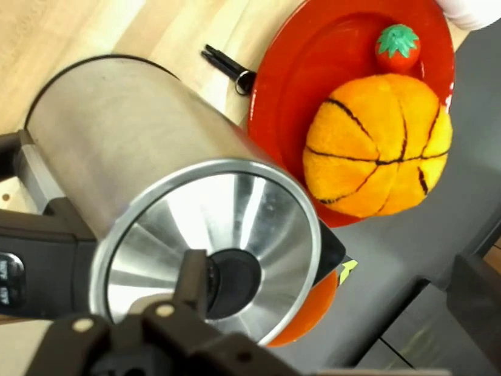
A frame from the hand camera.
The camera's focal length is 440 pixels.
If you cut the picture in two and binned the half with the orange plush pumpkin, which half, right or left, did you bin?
right
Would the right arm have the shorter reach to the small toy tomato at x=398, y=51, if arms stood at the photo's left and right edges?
yes
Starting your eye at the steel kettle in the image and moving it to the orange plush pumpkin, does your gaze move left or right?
right
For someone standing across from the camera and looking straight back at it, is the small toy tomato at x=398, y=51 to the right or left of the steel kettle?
left
